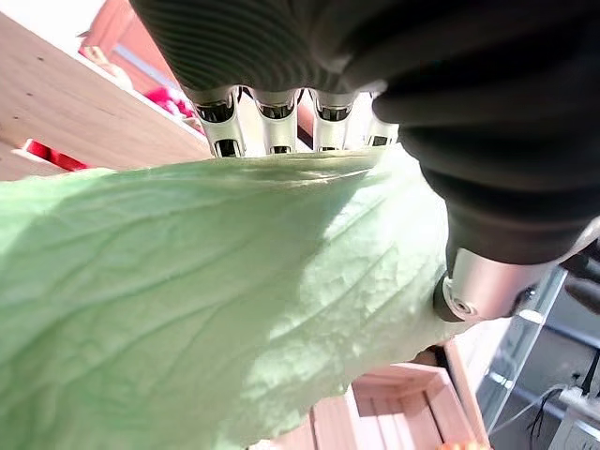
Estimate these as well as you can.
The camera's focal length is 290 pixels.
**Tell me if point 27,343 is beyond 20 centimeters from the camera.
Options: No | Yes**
No

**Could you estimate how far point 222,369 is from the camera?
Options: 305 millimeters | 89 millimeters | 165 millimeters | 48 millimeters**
89 millimeters

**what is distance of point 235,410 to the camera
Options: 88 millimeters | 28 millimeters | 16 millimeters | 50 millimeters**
88 millimeters

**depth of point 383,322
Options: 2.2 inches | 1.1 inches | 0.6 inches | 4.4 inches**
4.4 inches

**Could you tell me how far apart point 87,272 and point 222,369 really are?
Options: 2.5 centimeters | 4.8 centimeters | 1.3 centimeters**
4.8 centimeters

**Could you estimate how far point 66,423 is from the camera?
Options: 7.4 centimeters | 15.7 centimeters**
7.4 centimeters

